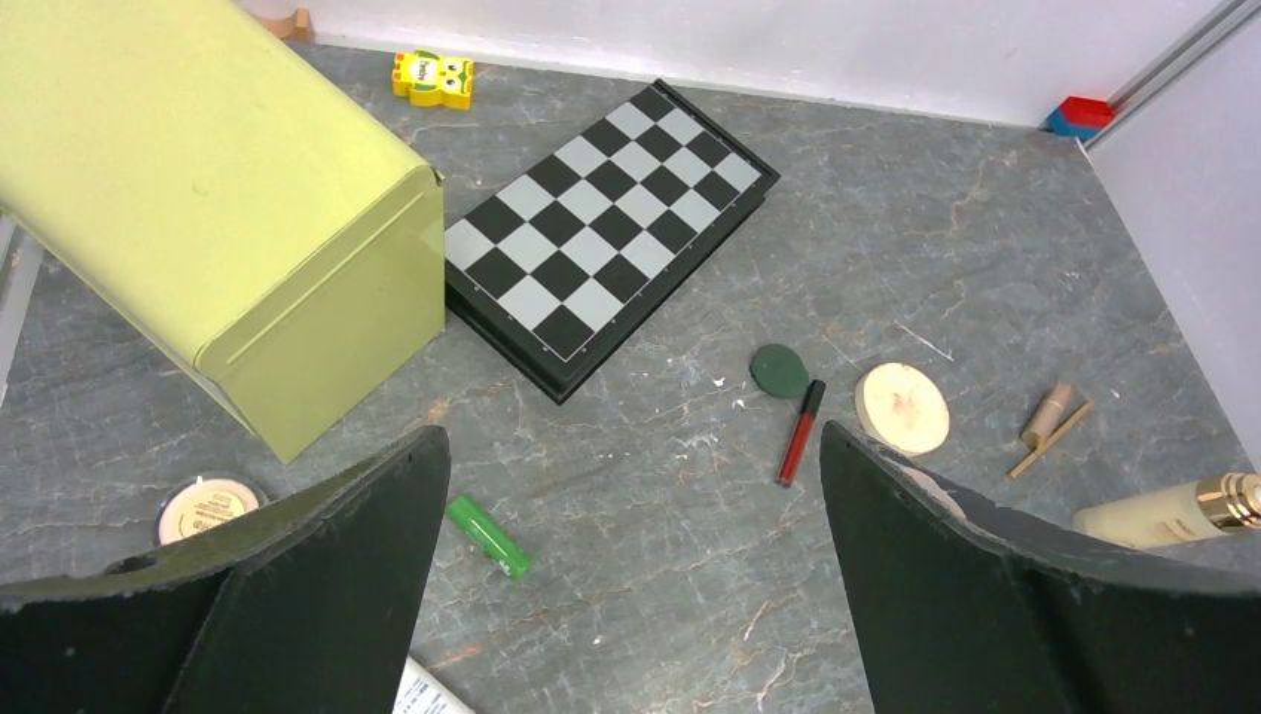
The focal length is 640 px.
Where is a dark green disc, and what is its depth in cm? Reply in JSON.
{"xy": [776, 368], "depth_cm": 56.7}
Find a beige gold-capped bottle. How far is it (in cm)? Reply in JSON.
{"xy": [1202, 509], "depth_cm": 48.3}
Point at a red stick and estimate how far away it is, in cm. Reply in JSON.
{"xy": [817, 390], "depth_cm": 56.2}
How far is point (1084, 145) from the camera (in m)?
0.874
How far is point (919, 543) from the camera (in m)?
0.097
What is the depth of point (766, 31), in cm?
68.6
